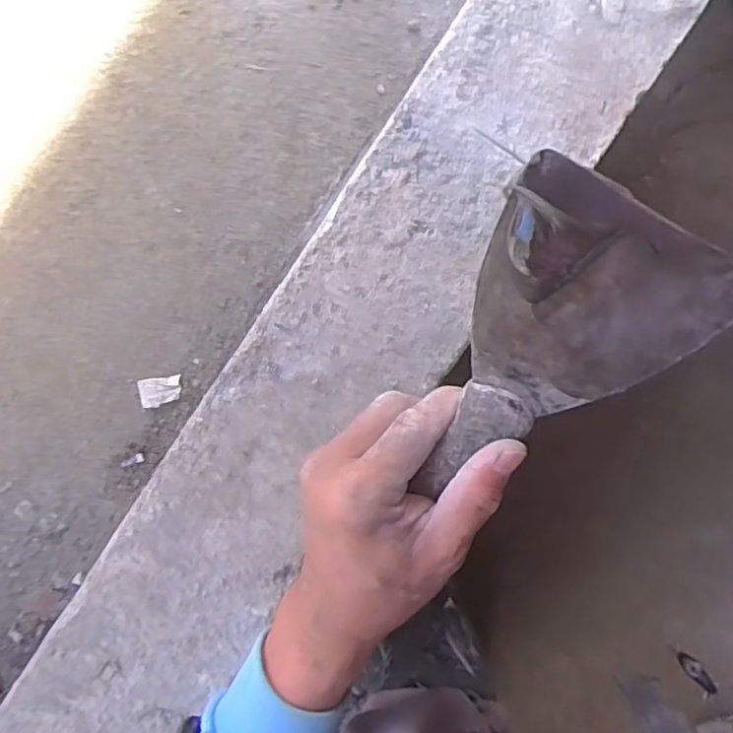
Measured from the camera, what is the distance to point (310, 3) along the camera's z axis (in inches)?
20.69

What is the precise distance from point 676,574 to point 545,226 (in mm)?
540

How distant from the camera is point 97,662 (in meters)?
0.378

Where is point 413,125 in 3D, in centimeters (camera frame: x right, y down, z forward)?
(2.6, -13.3, 34.6)

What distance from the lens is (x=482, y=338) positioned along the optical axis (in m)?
0.255

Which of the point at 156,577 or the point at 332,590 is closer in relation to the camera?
the point at 332,590

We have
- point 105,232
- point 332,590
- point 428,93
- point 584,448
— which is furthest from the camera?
point 584,448

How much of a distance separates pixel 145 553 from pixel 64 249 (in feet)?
1.031

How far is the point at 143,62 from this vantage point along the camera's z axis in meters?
0.530

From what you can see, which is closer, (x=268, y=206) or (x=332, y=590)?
(x=332, y=590)

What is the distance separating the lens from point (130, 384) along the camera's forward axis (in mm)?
564

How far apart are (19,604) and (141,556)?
1.019 feet

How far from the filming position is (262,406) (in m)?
0.360

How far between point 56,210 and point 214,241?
5.51 inches

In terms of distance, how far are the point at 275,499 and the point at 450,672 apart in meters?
0.209

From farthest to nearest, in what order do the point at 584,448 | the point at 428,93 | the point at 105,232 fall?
the point at 584,448 > the point at 105,232 > the point at 428,93

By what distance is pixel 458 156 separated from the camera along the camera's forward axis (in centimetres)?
35.0

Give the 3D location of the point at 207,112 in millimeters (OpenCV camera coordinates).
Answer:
(-136, -217, 534)

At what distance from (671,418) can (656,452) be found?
1.46 inches

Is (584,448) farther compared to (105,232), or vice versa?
(584,448)

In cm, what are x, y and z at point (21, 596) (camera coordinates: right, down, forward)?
(-32.4, 21.6, 58.7)

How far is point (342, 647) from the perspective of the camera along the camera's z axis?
28.8 cm

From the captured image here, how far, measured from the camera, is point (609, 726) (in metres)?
0.644
